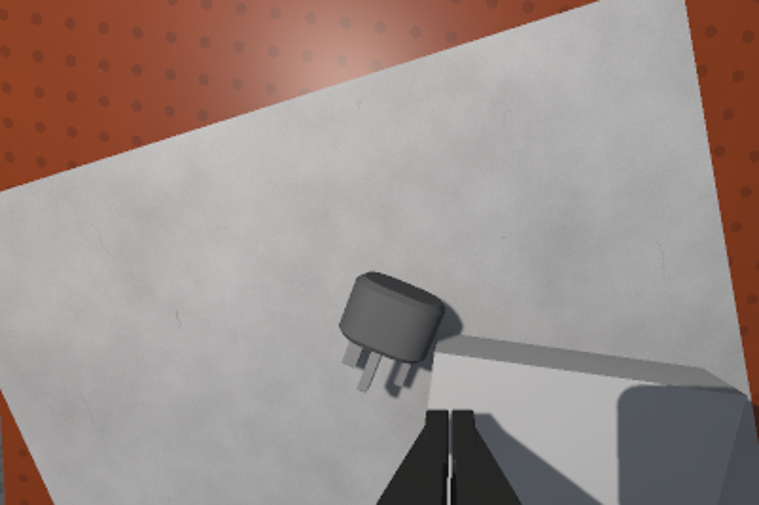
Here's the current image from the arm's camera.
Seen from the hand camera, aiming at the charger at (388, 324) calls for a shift up.
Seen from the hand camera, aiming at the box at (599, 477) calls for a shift down.
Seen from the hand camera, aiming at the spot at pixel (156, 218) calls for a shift up.
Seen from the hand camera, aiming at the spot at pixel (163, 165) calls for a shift up.
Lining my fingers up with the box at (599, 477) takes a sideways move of 5.7 centimeters to the right.
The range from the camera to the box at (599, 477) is 17.1 centimeters.
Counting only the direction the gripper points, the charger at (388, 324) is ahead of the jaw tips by 2.1 centimeters.
